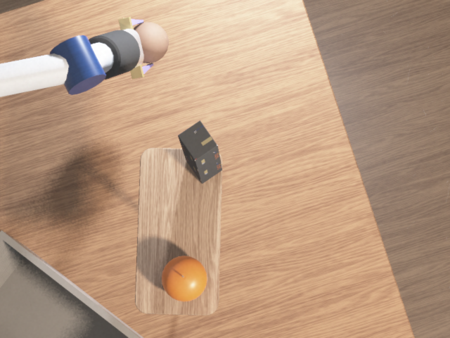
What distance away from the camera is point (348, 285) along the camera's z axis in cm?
232.1

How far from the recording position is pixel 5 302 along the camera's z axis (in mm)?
2331

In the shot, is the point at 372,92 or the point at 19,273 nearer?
the point at 19,273

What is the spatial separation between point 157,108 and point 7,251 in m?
0.377

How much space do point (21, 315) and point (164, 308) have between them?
372 millimetres

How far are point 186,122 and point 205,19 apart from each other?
189 millimetres

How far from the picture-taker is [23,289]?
2334 millimetres

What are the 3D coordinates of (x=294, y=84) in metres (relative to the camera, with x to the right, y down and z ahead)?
(0.122, -0.147, 2.383)

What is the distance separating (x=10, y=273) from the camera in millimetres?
2335

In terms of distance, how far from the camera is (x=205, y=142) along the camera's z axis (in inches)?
74.45

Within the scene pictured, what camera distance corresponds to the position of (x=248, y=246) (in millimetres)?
2338

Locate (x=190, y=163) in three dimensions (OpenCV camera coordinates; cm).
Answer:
(-5.2, -0.8, 204.2)

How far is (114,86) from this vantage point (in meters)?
2.392

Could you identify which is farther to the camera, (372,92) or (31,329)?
(372,92)

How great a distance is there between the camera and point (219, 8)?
241.0 cm

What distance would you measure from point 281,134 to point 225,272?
0.844 ft

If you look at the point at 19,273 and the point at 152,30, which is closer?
the point at 152,30
